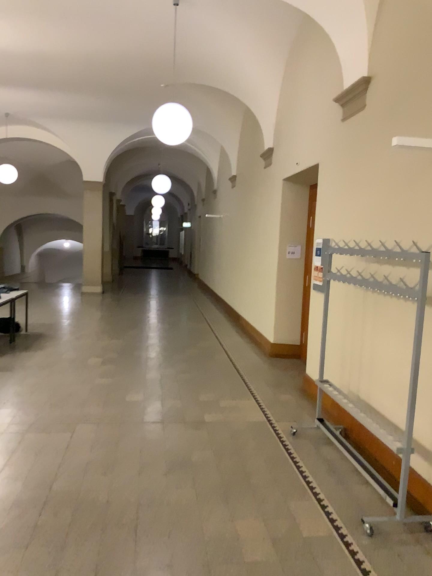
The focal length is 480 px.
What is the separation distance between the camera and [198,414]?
4.71 m

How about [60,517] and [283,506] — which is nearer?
[60,517]

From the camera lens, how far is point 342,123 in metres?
4.75

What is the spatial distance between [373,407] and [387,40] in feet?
9.79

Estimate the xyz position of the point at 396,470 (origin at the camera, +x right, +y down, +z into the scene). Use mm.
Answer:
(1229, 1282, 3242)

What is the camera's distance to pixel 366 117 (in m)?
4.25

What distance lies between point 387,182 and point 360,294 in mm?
1018

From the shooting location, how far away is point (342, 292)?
437cm

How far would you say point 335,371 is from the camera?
4.49 metres

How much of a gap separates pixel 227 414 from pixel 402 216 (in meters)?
2.50

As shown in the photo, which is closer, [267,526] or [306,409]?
[267,526]

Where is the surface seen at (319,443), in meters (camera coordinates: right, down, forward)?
(0.91, 1.42, 4.18)

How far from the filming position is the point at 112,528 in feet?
9.37

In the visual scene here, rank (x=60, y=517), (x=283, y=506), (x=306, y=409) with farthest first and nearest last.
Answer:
(x=306, y=409) > (x=283, y=506) > (x=60, y=517)

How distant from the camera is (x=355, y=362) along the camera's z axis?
14.4ft

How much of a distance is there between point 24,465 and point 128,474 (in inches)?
30.6

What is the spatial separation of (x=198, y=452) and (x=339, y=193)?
284 cm

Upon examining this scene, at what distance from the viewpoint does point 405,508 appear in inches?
118

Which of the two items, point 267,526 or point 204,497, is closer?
point 267,526

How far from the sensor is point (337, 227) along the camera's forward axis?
4.86m

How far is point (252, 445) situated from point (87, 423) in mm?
1525

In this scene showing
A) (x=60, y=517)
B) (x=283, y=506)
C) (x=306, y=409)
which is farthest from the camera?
(x=306, y=409)

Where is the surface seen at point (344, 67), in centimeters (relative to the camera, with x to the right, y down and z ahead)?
(122, -203, 452)
